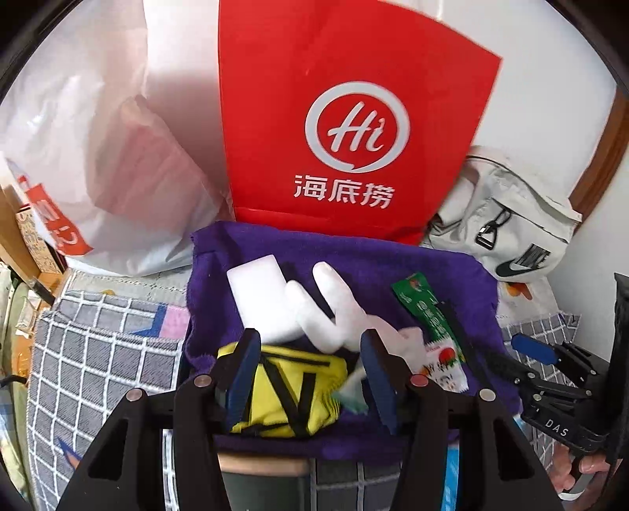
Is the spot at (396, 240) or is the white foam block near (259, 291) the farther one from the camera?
The spot at (396, 240)

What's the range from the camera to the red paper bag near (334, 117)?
6.2 inches

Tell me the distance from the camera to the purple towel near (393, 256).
10.5 inches

